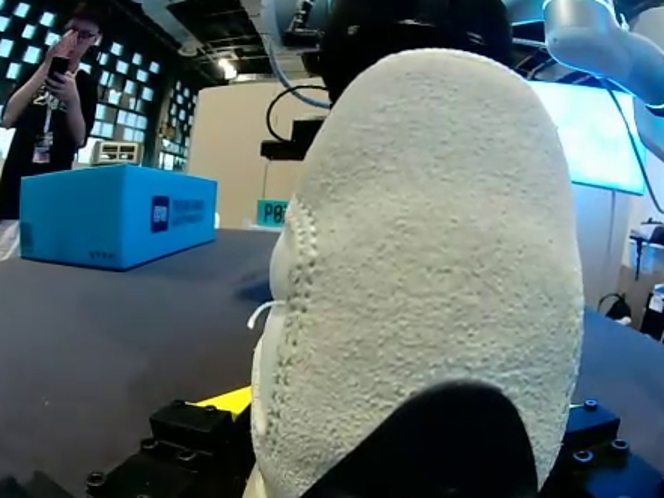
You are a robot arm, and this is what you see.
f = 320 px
Of the two, the spot at (x=462, y=197) and the spot at (x=220, y=190), which is closest to the camera? Answer in a sentence.
=> Between the spot at (x=462, y=197) and the spot at (x=220, y=190), the one more in the foreground is the spot at (x=462, y=197).
Work out how far the spot at (x=593, y=229) is from the camera's viewpoint. Roughly is fine. Answer in a sentence.
=> The distance from the camera to the spot at (x=593, y=229) comes out to 1.91 m.
What's the camera's distance to the spot at (x=473, y=366)? Roughly is fine. Answer in a sentence.
=> From the lens, the spot at (x=473, y=366) is about 0.06 m away.
Is it more than 0.029 m from the camera to the spot at (x=545, y=328)?
=> yes
How far away does the spot at (x=539, y=200) sit from the point where this was shot? Roughly is fine. Answer in a sentence.
=> In this image, the depth of the spot at (x=539, y=200) is roughly 0.06 m.
Please give distance of the spot at (x=545, y=328) from the spot at (x=462, y=197). Roughly is fine. Answer in a sentence.
=> Going straight from the spot at (x=545, y=328) to the spot at (x=462, y=197) covers 0.03 m.
10 m — is the spot at (x=161, y=122) closer than that to the camera?
=> yes
what's the real distance the spot at (x=473, y=366) to the spot at (x=220, y=190)
Roughly is fine. Answer in a sentence.
=> Measured in 3D, the distance from the spot at (x=473, y=366) to the spot at (x=220, y=190) is 2.71 m.
